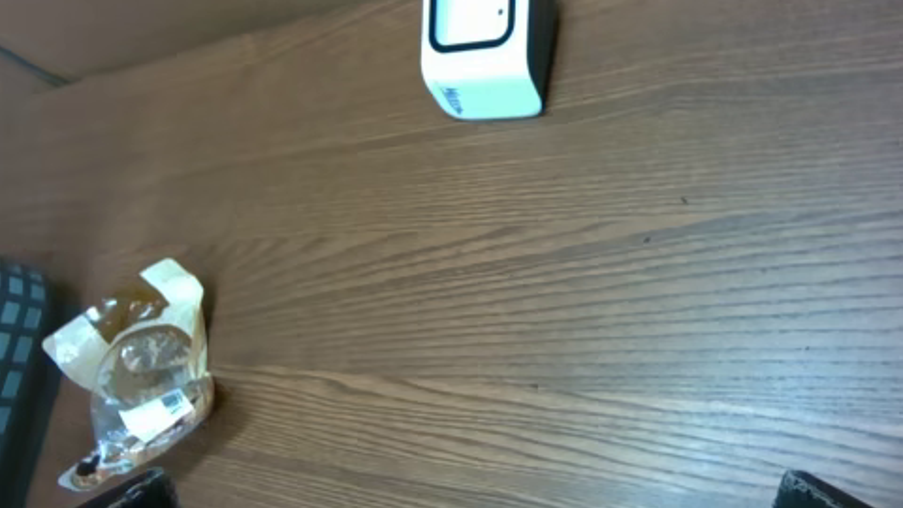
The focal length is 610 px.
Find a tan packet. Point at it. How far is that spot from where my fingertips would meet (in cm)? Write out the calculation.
Where the fingertips would meet: at (470, 503), depth ≈ 9.5 cm
Tan packet: at (128, 349), depth ≈ 51.3 cm
Forward = object depth − fingertip depth = 51.3 − 9.5 = 41.8 cm
Right of the fingertips ≈ -29.0 cm
Down from the fingertips ≈ 2.4 cm
Distance = √(forward² + right² + down²) = √(41.8² + (-29.0)² + 2.4²) = 50.9 cm
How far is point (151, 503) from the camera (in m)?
0.088
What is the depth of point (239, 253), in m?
0.593
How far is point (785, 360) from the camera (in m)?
0.354
